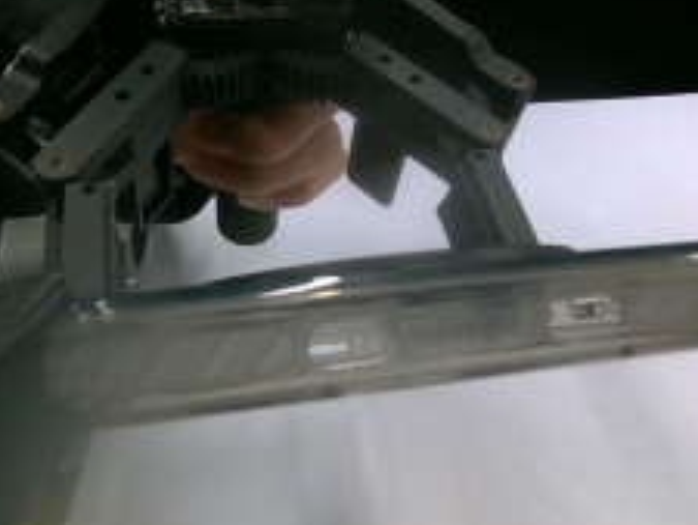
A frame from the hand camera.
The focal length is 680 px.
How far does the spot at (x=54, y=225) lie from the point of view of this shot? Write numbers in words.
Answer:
thirteen centimetres
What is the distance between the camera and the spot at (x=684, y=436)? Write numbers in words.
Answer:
twenty-six centimetres
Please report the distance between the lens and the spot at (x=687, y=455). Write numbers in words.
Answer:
twenty-five centimetres
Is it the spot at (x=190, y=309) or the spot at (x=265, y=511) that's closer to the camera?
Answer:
the spot at (x=190, y=309)
